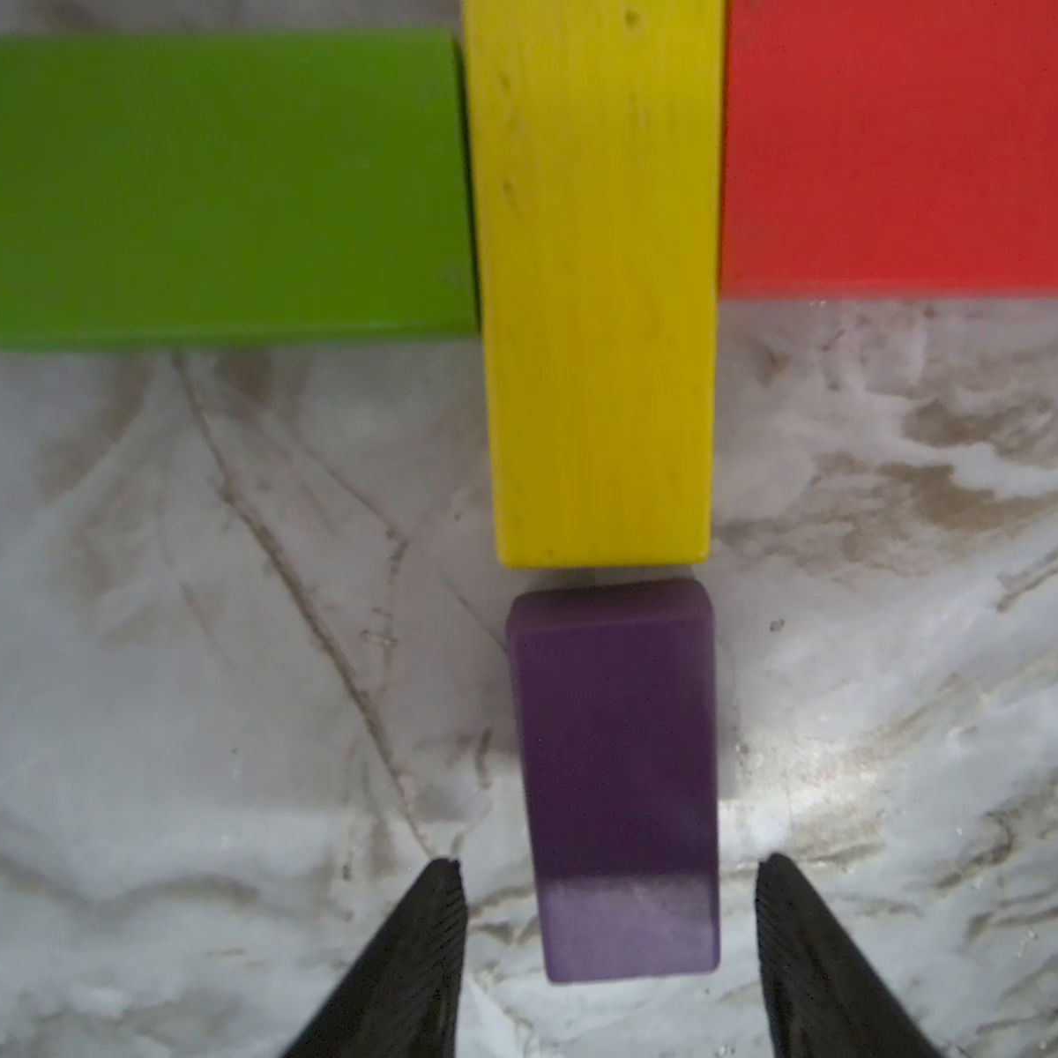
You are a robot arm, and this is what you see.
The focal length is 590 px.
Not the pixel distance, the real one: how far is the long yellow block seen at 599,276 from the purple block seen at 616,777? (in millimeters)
Roughly 65mm.
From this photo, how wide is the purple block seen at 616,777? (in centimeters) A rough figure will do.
Roughly 3cm.
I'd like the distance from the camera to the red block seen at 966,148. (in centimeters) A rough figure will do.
Roughly 7cm.
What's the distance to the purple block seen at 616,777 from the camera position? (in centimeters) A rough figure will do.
Roughly 9cm.
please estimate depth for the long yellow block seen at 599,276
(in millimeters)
Roughly 70mm.
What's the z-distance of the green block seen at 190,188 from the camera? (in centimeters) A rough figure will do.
Roughly 7cm.
